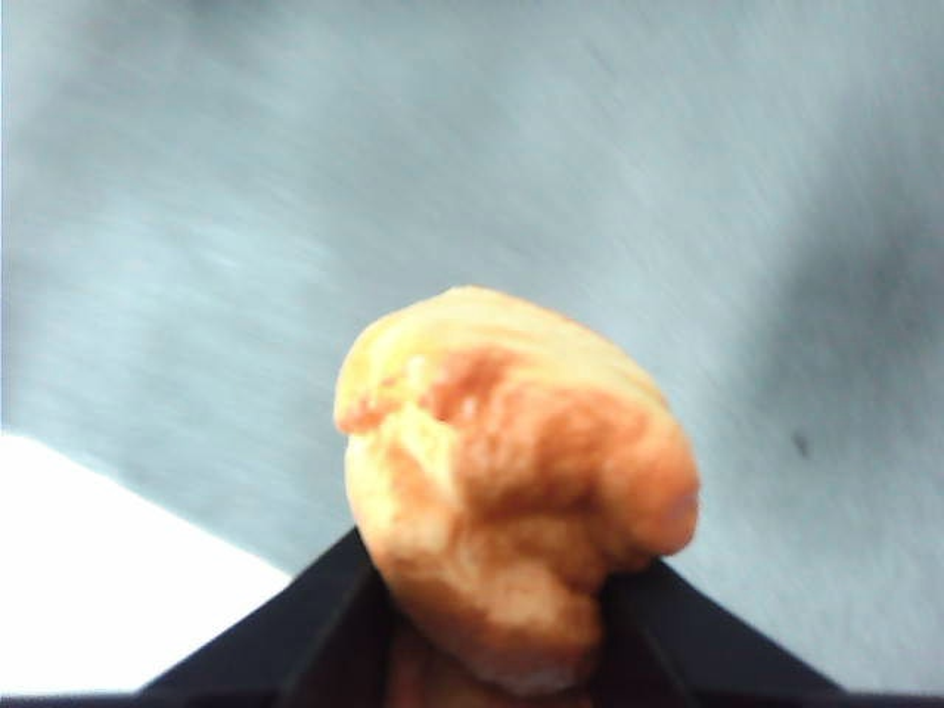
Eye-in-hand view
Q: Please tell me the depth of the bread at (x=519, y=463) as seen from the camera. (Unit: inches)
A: 3 inches
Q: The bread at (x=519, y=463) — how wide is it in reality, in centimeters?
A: 5 centimeters
